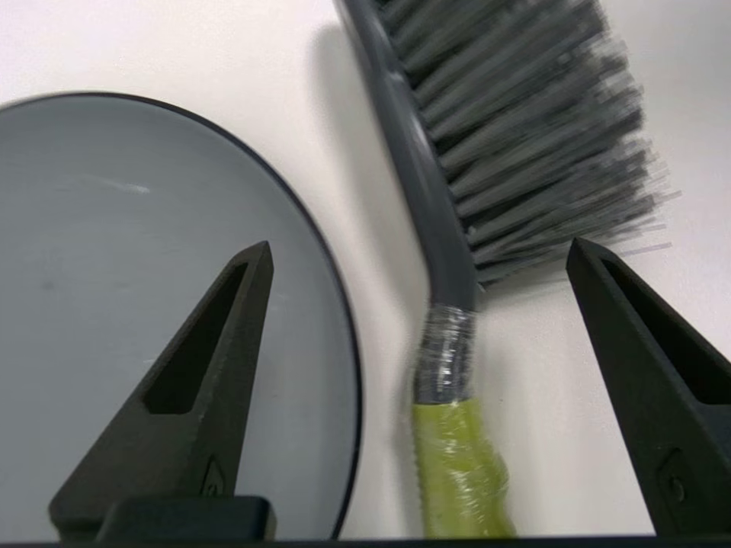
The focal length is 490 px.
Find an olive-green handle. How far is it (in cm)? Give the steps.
Pixel: (460, 465)
Edge pixels: (419, 475), (503, 465)
Span in the image = sqrt((503 - 419)^2 + (475 - 465)^2) = 85 px
Physical span: about 2.7 cm
Depth = focal length * physical span / span in the image = 490 * 2.7 / 85 = 15.6 cm
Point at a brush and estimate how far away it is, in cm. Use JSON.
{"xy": [504, 91], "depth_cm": 15.1}
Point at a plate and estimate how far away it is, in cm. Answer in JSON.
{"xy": [81, 206], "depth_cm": 20.1}
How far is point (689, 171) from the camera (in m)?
0.177
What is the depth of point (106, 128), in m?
0.196
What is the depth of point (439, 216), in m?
0.156
